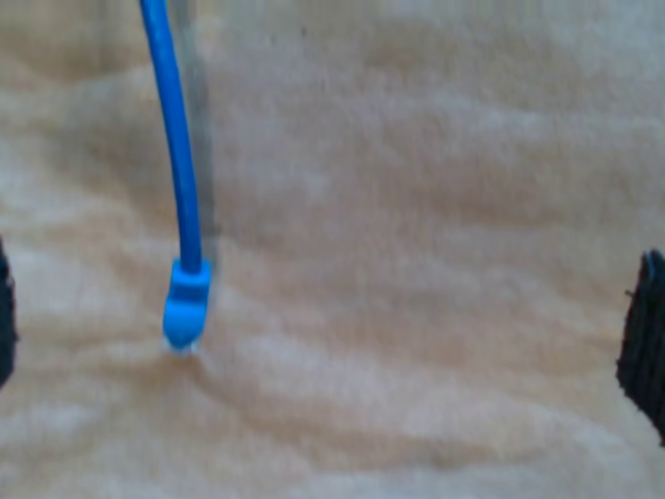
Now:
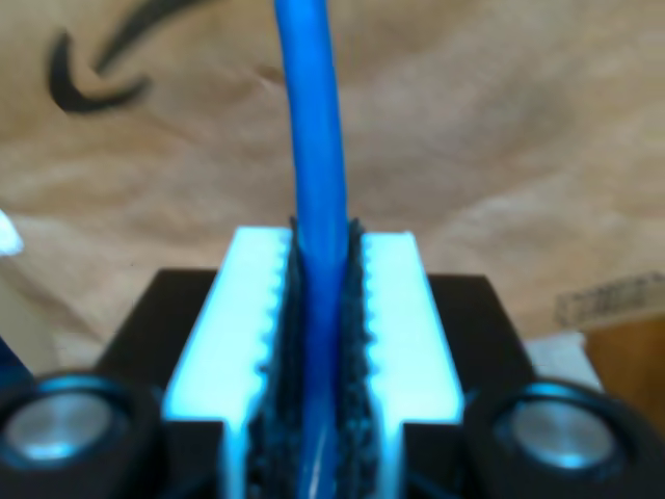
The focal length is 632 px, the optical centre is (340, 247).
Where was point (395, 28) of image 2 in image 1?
out of view
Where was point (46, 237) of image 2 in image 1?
out of view
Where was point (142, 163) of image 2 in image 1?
out of view
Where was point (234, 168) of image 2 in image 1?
[340, 80]
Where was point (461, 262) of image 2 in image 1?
out of view
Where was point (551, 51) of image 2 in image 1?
out of view
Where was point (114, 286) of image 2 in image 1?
out of view
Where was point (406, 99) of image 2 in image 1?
out of view
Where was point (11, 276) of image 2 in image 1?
out of view
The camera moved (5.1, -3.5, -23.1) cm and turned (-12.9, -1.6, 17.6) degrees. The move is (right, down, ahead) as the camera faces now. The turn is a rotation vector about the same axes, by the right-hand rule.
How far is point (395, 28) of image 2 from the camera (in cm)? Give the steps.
In image 1: out of view, so can't triangulate
Depth by eye ≈ 35.0 cm
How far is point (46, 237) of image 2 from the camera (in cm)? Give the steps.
In image 1: out of view, so can't triangulate
Depth by eye ≈ 40.8 cm
